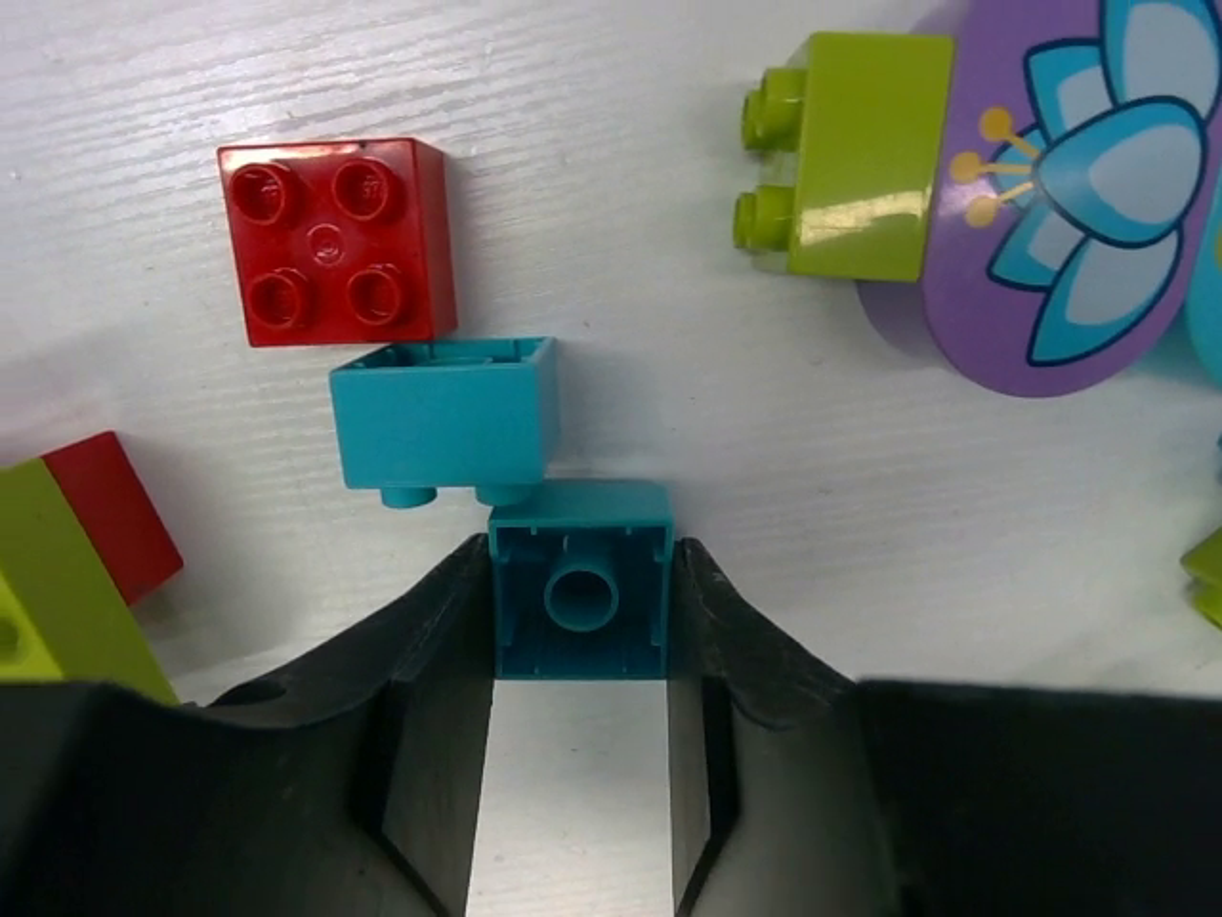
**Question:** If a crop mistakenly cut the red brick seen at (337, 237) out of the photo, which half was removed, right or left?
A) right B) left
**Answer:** B)

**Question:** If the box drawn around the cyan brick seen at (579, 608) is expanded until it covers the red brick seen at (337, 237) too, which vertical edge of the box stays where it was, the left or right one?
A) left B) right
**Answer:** B)

